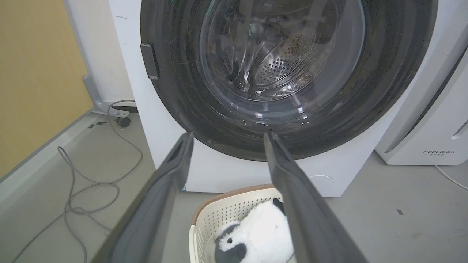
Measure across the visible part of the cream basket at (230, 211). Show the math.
Actual size ≈ 22.3 cm
Opposite edges: (189, 250), (259, 185)
Apparent size = √((259 − 189)² + (250 − 185)²) = 96 px
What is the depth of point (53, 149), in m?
0.769
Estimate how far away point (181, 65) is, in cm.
34.1
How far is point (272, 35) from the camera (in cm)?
35.6
